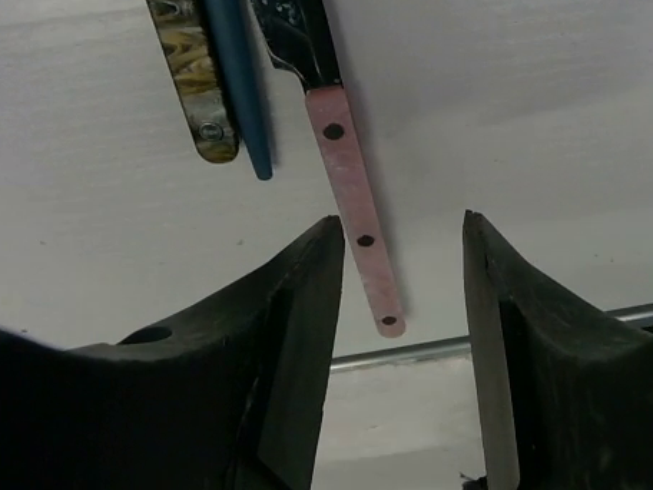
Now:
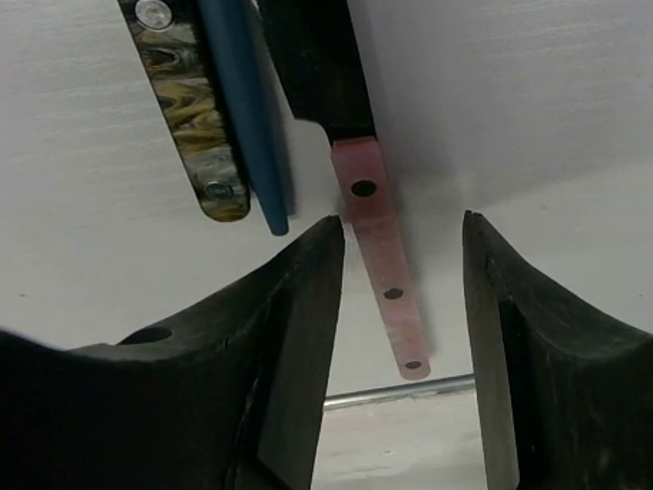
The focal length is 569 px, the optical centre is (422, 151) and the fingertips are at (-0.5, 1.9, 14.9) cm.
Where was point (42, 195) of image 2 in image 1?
[63, 141]
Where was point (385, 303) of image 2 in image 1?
[359, 250]
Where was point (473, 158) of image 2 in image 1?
[430, 102]
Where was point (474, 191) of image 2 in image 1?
[434, 133]
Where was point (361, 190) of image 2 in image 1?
[331, 133]
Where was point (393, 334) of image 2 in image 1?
[368, 285]
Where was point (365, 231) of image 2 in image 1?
[336, 174]
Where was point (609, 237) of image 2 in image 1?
[560, 189]
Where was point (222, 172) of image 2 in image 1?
[214, 114]
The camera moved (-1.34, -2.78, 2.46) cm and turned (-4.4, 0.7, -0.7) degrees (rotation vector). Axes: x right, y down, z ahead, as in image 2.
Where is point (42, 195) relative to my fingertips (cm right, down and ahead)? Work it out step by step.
In image 1: (63, 141)
Lens distortion: small
With the camera's turn undone = (63, 141) rotated by (4.4, -0.7, 0.7) degrees = (52, 92)
Shift in y = 92 - 195 = -103 px
Pixels from centre = 92 - 151 = -59 px
Depth = (focal length · move down - pixels from centre · move ahead) / shift = (569 · (-2.78) - (-59) · 2.46) / (-103) = (-1581.82 - (-145.14)) / (-103) = -1436.68 / (-103) = 13.9 cm
Right of the camera ≈ -9.4 cm
Down from the camera ≈ 1.1 cm
Offset = (right, down, depth) - fingertips = (-9.4, 1.1, 13.9) - (-0.5, 1.9, 14.9) = (-8.9, -0.8, -1.0) cm
If I closed now, would that point be between the fingertips? no
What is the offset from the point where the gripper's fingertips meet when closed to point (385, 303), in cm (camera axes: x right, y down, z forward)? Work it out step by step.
In image 1: (359, 250)
Lens distortion: small
With the camera's turn undone = (359, 250) rotated by (4.4, -0.7, 0.7) degrees = (352, 205)
Shift in y = 205 - 303 = -98 px
Pixels from centre = 205 - 151 = 54 px
Depth = (focal length · move down - pixels from centre · move ahead) / shift = (569 · (-2.78) - 54 · 2.46) / (-98) = (-1581.82 - 132.84) / (-98) = -1714.66 / (-98) = 17.5 cm
Right of the camera = (x - centre x) · depth / focal length = (385 - 422) · 17.5 / 569 = -1.1 cm
Down from the camera = (y - centre y) · depth / focal length = (303 - 151) · 17.5 / 569 = 4.7 cm
Offset = (right, down, depth) - fingertips = (-1.1, 4.7, 17.5) - (-0.5, 1.9, 14.9) = (-0.6, 2.8, 2.6) cm
If I closed now, would that point be between the fingertips? no
